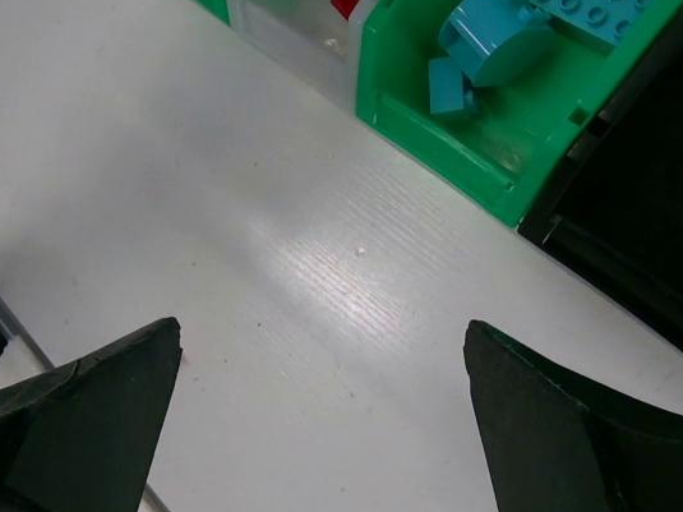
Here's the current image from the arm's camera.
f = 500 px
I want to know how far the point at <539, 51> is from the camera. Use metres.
0.284 m
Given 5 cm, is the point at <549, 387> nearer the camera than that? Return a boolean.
False
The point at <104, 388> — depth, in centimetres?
10.2 cm
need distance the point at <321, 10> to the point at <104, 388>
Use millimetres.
329 mm
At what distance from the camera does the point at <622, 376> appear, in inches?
11.0 in
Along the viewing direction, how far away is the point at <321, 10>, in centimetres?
35.9 cm
